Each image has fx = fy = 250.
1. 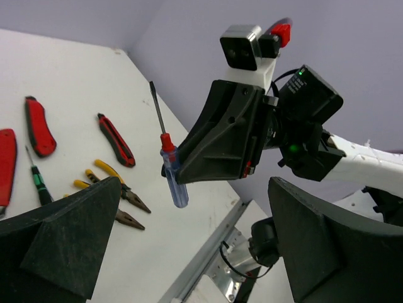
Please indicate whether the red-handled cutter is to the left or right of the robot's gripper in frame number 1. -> Left.
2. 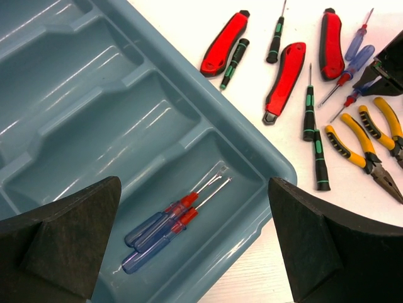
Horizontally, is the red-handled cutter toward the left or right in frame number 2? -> Right.
